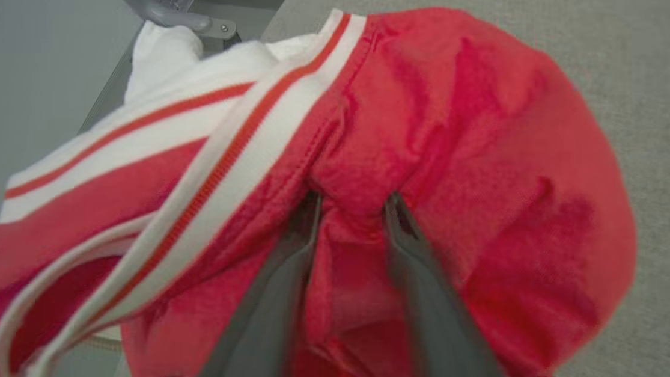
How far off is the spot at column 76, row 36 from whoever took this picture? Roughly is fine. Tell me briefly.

Close to 0.51 metres.

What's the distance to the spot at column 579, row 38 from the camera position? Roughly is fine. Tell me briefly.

Looks like 0.16 metres.

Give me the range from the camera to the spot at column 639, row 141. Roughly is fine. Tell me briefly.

Maybe 0.13 metres.

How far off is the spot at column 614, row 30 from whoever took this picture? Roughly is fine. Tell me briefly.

The depth is 0.16 metres.

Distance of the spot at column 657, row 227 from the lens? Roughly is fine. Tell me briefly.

About 0.12 metres from the camera.

